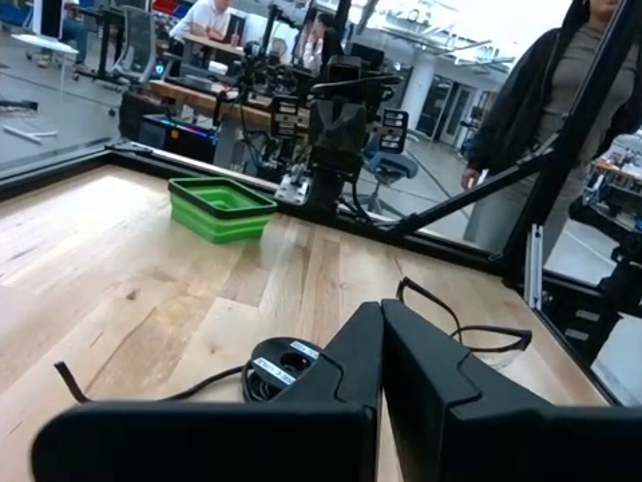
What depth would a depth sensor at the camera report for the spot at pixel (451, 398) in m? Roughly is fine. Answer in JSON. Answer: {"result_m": 0.06}
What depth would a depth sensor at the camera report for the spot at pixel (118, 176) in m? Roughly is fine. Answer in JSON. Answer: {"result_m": 0.70}
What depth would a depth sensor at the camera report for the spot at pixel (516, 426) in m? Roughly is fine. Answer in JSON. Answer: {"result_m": 0.04}
